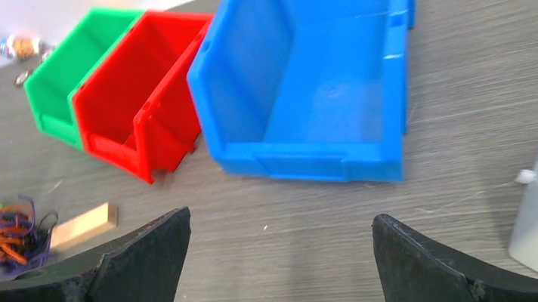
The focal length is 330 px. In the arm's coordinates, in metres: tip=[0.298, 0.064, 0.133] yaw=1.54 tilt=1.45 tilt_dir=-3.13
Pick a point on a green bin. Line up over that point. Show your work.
Green bin: at (56, 81)
Where the gripper would land: (337, 284)
Gap right in the image ≈ -0.335 m
Gap up in the image ≈ 0.274 m
Image right, in the arm's axes = (cos(yaw), sin(yaw)) = (cos(1.54), sin(1.54)) = (0.031, 1.000)
Image up, in the arm's axes = (-sin(yaw), cos(yaw)) = (-1.000, 0.031)
Move = gap right × image right + gap up × image up = -0.335 × (0.031, 1.000) + 0.274 × (-1.000, 0.031) = (-0.284, -0.327) m
Target = tip + move = (0.298, 0.064) + (-0.284, -0.327) = (0.014, -0.263) m
Length of the move = √((-0.284)² + (-0.327)²) = 0.433 m
Already lined up (within 0.02 m)? 0.433 ≥ 0.02, so no
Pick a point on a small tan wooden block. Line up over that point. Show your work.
Small tan wooden block: at (96, 222)
Where the gripper would land: (337, 284)
Gap right in the image ≈ -0.245 m
Gap up in the image ≈ 0.081 m
Image right, in the arm's axes = (cos(yaw), sin(yaw)) = (cos(1.54), sin(1.54)) = (0.031, 1.000)
Image up, in the arm's axes = (-sin(yaw), cos(yaw)) = (-1.000, 0.031)
Move = gap right × image right + gap up × image up = -0.245 × (0.031, 1.000) + 0.081 × (-1.000, 0.031) = (-0.089, -0.242) m
Target = tip + move = (0.298, 0.064) + (-0.089, -0.242) = (0.209, -0.178) m
Length of the move = √((-0.089)² + (-0.242)²) = 0.258 m
Already lined up (within 0.02 m)? 0.258 ≥ 0.02, so no
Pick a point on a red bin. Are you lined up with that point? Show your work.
Red bin: at (138, 124)
Where the gripper would land: (337, 284)
Gap right in the image ≈ -0.151 m
Gap up in the image ≈ 0.135 m
Image right, in the arm's axes = (cos(yaw), sin(yaw)) = (cos(1.54), sin(1.54)) = (0.031, 1.000)
Image up, in the arm's axes = (-sin(yaw), cos(yaw)) = (-1.000, 0.031)
Move = gap right × image right + gap up × image up = -0.151 × (0.031, 1.000) + 0.135 × (-1.000, 0.031) = (-0.140, -0.147) m
Target = tip + move = (0.298, 0.064) + (-0.140, -0.147) = (0.158, -0.083) m
Length of the move = √((-0.140)² + (-0.147)²) = 0.203 m
Lined up (within 0.02 m)? 0.203 ≥ 0.02, so no
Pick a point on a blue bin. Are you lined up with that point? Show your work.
Blue bin: at (298, 71)
Where the gripper would land: (337, 284)
Gap right in the image ≈ -0.020 m
Gap up in the image ≈ 0.232 m
Image right, in the arm's axes = (cos(yaw), sin(yaw)) = (cos(1.54), sin(1.54)) = (0.031, 1.000)
Image up, in the arm's axes = (-sin(yaw), cos(yaw)) = (-1.000, 0.031)
Move = gap right × image right + gap up × image up = -0.020 × (0.031, 1.000) + 0.232 × (-1.000, 0.031) = (-0.233, -0.013) m
Target = tip + move = (0.298, 0.064) + (-0.233, -0.013) = (0.065, 0.051) m
Length of the move = √((-0.233)² + (-0.013)²) = 0.233 m
Lined up (within 0.02 m)? 0.233 ≥ 0.02, so no
